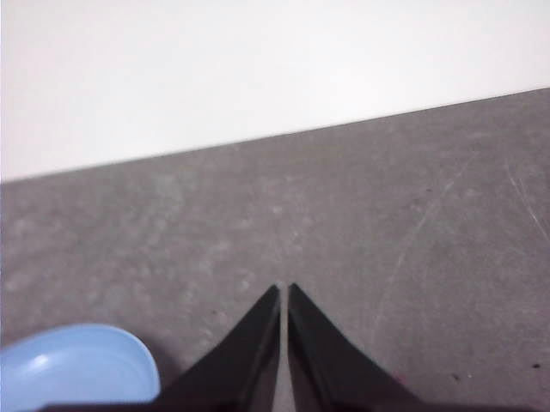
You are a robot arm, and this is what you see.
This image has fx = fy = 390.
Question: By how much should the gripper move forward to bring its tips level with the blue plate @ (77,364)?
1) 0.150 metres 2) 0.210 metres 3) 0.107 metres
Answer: 1)

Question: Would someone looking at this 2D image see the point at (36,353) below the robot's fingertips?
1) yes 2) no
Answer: 1)

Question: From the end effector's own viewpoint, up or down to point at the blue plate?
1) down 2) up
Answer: 1)

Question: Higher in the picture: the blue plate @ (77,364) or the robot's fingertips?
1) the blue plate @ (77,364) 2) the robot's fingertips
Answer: 2)

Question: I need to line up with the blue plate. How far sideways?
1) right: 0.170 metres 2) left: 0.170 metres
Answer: 2)

